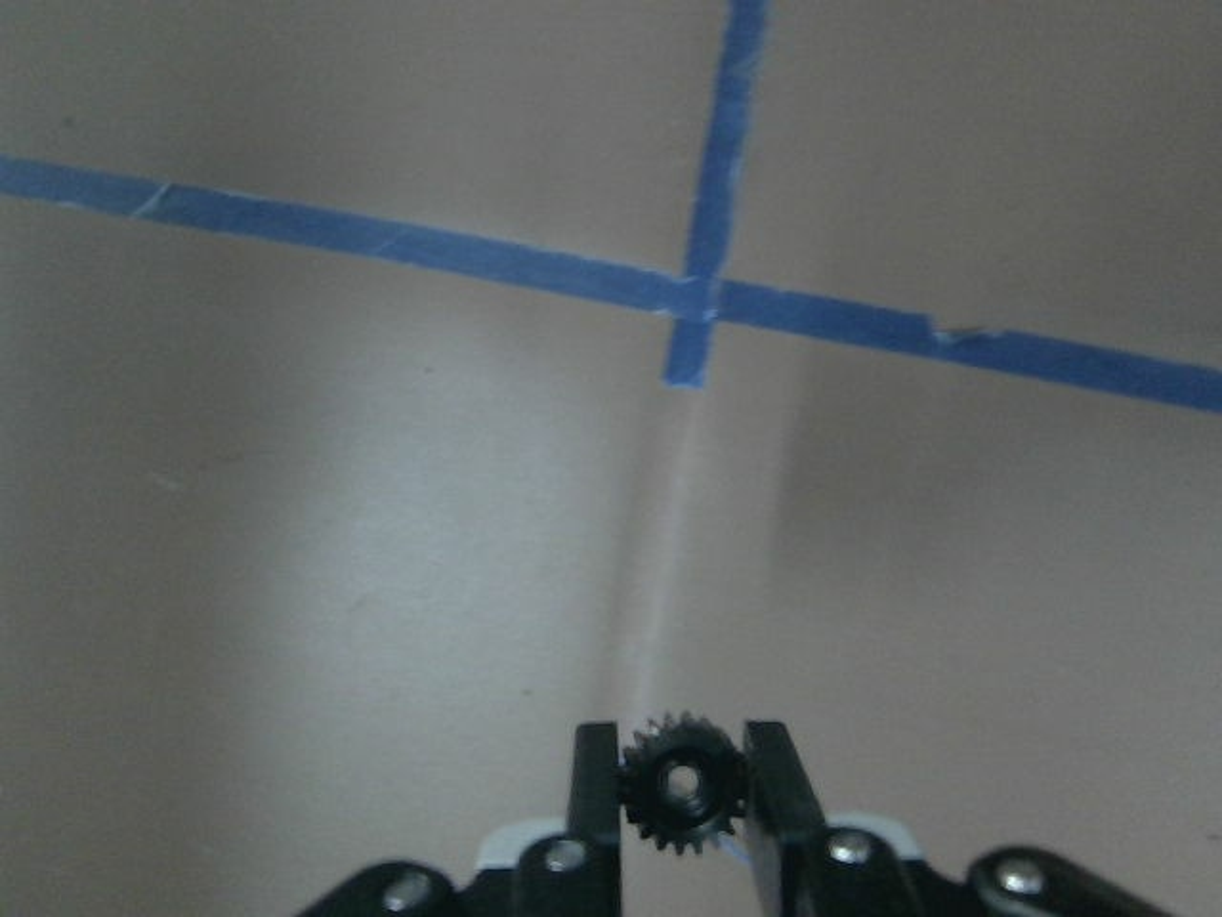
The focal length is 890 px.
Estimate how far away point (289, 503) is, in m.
0.235
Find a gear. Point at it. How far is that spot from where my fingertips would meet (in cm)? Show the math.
Where the fingertips would meet: pixel (680, 778), depth ≈ 16.0 cm
Gear: pixel (684, 772), depth ≈ 14.3 cm
Ahead = object depth - fingertip depth = 14.3 - 16.0 = -1.7 cm
Right of the fingertips ≈ -0.1 cm
Down from the fingertips ≈ -0.7 cm
Distance = sqrt(ahead^2 + right^2 + down^2) = sqrt((-1.7)^2 + (-0.1)^2 + (-0.7)^2) = 1.8 cm
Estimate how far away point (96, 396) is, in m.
0.236
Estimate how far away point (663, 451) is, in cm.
22.1
